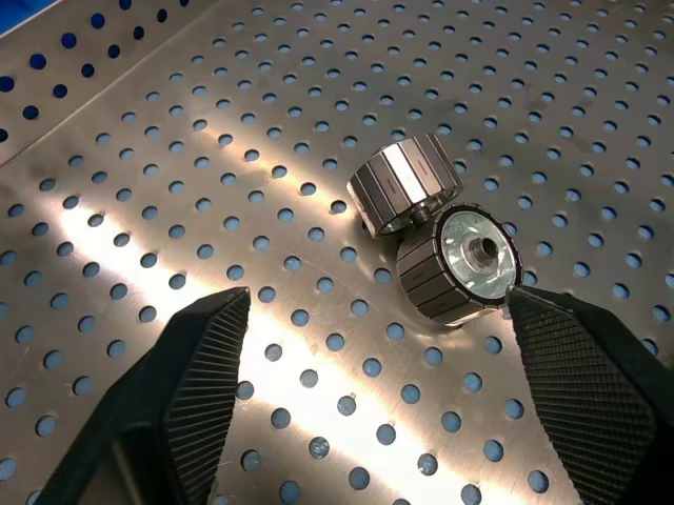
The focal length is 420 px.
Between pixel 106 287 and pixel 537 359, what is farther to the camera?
pixel 106 287

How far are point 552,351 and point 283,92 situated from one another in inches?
6.91

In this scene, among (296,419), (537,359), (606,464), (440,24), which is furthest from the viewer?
(440,24)

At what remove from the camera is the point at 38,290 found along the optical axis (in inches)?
6.31

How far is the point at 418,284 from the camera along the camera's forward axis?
15.5 centimetres

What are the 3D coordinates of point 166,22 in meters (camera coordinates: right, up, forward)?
(-0.087, 0.122, 0.218)

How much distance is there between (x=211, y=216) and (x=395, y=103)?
10.7 centimetres

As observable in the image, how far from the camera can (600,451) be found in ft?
0.222

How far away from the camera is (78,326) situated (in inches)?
6.08

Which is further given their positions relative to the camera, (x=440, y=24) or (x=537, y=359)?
(x=440, y=24)

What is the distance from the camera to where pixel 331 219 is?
7.04 inches

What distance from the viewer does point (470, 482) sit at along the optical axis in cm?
13.7

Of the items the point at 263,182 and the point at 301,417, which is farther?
the point at 263,182

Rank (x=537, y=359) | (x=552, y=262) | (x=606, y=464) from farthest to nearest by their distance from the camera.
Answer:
(x=552, y=262)
(x=537, y=359)
(x=606, y=464)

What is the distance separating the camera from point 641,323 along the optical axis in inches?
6.48

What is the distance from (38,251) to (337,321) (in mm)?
125

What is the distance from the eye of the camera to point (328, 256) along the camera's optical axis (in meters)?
0.171

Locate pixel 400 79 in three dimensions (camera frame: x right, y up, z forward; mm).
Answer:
(37, 92, 220)

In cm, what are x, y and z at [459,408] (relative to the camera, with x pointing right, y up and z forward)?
(4.6, -5.6, 14.7)

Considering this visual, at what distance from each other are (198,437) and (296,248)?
0.359ft

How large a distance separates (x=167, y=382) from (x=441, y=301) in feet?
0.360

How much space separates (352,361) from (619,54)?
0.230 meters

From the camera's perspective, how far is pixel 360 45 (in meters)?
0.226
